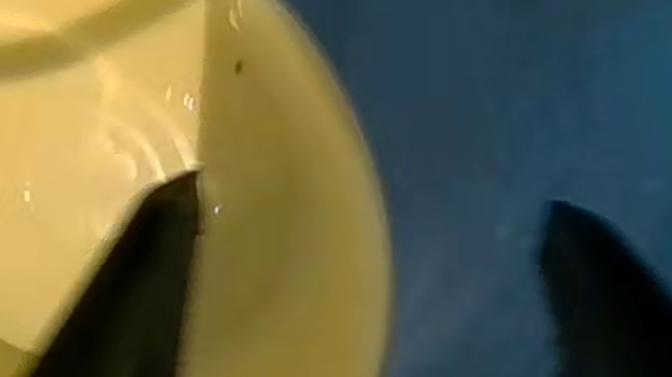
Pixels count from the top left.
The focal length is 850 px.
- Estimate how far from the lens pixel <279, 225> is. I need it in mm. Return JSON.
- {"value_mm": 148}
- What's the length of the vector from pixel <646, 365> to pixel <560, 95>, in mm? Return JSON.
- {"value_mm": 74}
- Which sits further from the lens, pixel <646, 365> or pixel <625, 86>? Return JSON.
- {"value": "pixel <625, 86>"}
